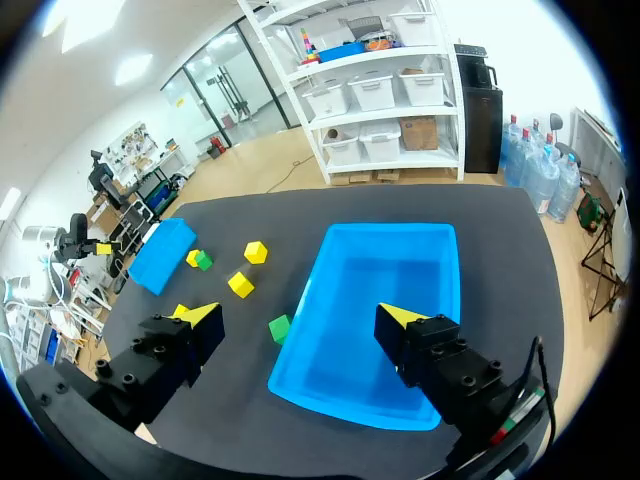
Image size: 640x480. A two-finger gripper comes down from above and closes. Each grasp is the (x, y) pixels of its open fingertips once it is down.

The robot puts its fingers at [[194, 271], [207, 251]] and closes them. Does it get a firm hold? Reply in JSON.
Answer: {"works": true}

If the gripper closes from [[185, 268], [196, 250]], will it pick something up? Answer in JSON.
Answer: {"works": false, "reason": "misses"}

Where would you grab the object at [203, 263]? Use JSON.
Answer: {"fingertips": [[196, 271], [208, 251]]}

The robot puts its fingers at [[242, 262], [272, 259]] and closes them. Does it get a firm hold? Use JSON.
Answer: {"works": true}

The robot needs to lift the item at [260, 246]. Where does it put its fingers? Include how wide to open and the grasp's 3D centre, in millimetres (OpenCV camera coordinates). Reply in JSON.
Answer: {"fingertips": [[243, 270], [273, 240]], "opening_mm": 85, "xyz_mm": [-95, 44, 409]}

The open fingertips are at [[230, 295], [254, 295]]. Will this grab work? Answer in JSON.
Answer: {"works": false, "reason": "slips"}

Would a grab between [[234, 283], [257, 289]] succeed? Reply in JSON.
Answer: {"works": true}

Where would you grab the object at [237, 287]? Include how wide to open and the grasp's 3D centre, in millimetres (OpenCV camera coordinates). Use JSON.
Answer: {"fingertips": [[234, 297], [254, 277]], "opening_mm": 53, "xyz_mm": [-115, 99, 367]}

